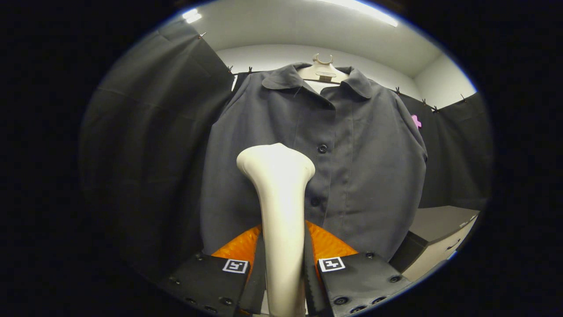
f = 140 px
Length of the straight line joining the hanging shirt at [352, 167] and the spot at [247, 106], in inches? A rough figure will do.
The vector from the hanging shirt at [352, 167] to the spot at [247, 106] has a length of 9 inches.
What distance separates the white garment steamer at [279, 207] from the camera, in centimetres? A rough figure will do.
The range from the camera to the white garment steamer at [279, 207] is 12 centimetres.
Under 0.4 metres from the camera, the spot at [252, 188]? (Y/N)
Y
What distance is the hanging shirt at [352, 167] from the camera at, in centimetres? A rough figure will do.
The depth of the hanging shirt at [352, 167] is 23 centimetres.
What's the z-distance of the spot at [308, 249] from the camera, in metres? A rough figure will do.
The range from the camera to the spot at [308, 249] is 0.09 metres.
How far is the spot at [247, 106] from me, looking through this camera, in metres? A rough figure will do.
The spot at [247, 106] is at a depth of 0.26 metres.
